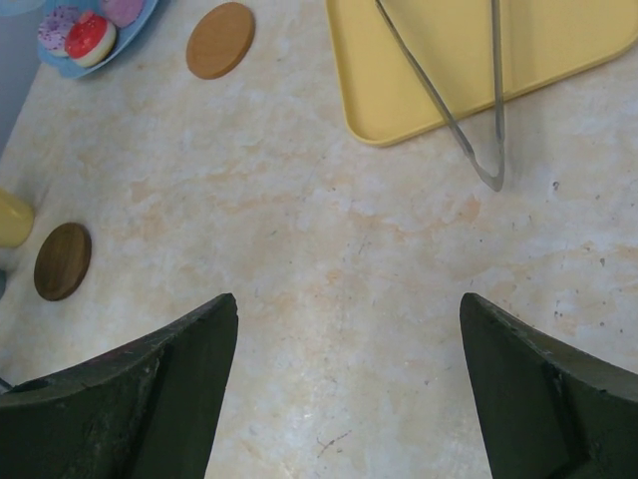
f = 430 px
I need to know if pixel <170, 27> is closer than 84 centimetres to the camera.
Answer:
yep
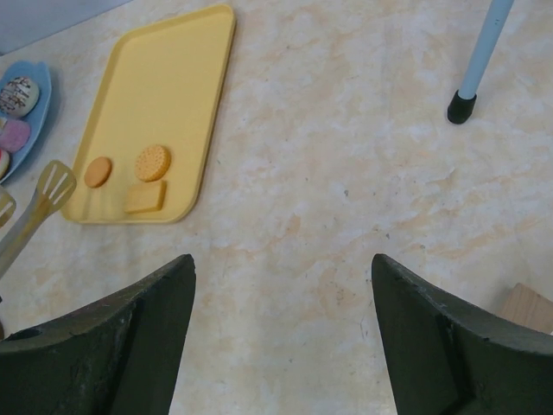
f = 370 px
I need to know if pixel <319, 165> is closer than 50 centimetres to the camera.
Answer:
yep
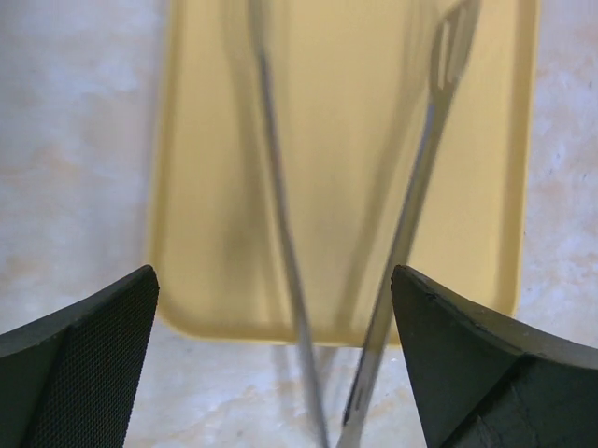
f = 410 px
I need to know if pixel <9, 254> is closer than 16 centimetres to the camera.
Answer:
nope
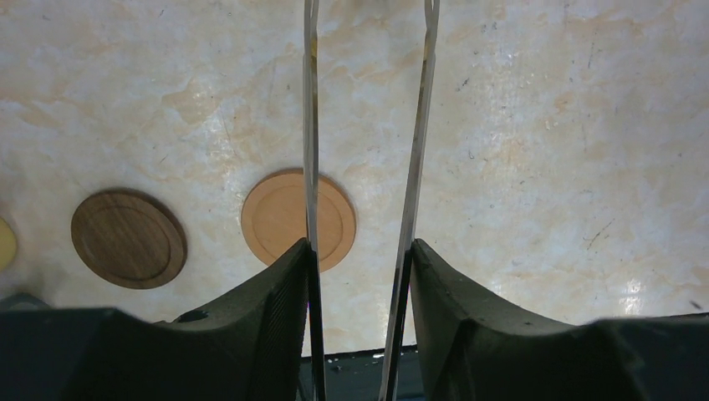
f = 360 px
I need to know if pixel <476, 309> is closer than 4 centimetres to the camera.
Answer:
nope
